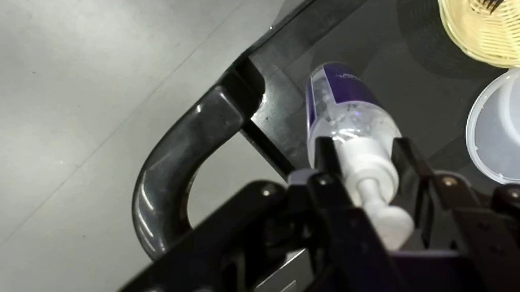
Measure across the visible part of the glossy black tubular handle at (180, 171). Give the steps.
Actual size ≈ 17.3 cm
Edge pixels: (141, 244), (243, 58)
Size in pixels = √((243 − 141)² + (244 − 58)²) = 212 px
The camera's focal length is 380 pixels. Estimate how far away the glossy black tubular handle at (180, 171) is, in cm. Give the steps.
Depth = focal length × actual size / size in pixels = 380 × 17.3 / 212 = 31.0 cm
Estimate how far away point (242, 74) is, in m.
0.338
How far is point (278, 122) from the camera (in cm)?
36.6
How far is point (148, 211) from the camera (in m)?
0.278
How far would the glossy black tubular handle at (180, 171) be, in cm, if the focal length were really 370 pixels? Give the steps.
Depth = focal length × actual size / size in pixels = 370 × 17.3 / 212 = 30.2 cm
